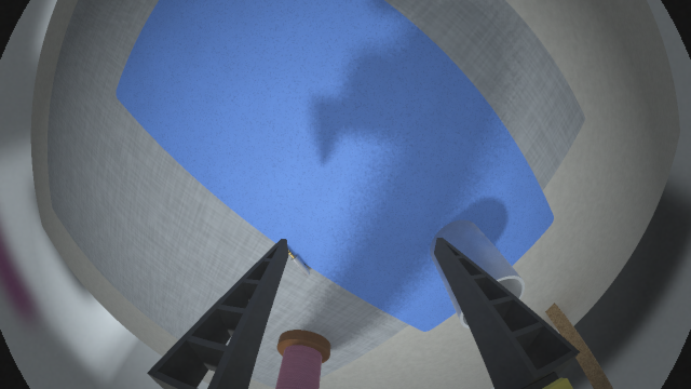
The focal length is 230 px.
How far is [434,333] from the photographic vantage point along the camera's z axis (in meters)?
1.654

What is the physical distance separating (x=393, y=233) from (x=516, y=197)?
0.529 feet

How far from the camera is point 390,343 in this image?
1.697 metres

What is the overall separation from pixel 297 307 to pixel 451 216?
239 mm

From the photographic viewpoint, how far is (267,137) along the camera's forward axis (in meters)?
0.210

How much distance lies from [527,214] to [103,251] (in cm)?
78.2

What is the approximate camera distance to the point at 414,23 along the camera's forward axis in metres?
0.169

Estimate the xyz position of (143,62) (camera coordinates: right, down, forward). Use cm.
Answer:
(-25.1, -16.4, 17.2)

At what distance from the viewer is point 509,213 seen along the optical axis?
234mm

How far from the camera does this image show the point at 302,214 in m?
0.239

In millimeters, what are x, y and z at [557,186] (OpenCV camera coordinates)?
(1503, -57, 1144)

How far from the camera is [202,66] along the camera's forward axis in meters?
0.182

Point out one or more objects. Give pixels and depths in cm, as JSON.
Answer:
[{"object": "plug", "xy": [299, 264], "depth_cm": 25.4}]

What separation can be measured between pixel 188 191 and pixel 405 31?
29.4cm

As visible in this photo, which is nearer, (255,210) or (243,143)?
(243,143)

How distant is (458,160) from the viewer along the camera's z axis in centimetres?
21.4

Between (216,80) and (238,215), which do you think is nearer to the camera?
(216,80)
